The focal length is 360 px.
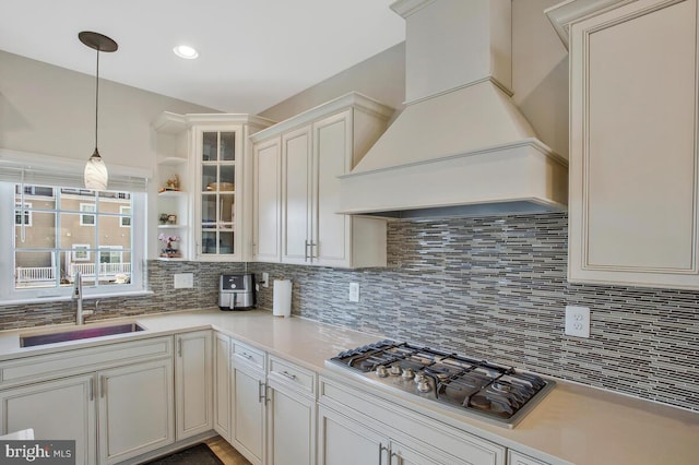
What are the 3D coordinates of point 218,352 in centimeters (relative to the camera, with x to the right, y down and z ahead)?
(-89, 82, 246)

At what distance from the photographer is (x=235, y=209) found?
9.18ft

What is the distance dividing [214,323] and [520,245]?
6.67ft

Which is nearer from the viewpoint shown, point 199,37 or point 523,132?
point 523,132

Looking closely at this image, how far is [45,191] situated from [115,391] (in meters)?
1.45

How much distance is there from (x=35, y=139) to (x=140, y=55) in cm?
90

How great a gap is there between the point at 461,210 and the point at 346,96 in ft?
2.97

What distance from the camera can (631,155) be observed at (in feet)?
3.63

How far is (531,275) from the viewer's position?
62.4 inches

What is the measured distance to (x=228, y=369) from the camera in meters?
2.36

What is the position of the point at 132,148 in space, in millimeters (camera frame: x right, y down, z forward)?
(-1667, -643, 2773)

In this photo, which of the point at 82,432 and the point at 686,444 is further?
the point at 82,432

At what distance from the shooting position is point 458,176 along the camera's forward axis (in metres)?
1.39

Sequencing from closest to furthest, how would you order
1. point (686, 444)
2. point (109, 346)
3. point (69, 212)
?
point (686, 444) → point (109, 346) → point (69, 212)

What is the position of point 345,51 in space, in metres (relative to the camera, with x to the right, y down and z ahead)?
(-0.02, -1.13, 2.26)

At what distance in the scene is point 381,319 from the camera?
2193mm

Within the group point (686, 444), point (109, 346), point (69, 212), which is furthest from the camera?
point (69, 212)

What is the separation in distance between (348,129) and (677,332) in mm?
1683

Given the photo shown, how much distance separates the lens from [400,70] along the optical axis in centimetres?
216

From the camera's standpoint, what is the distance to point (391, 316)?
2.14 metres

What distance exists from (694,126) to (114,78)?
3217 mm

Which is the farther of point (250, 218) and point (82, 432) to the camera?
point (250, 218)

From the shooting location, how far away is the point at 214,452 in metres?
2.43
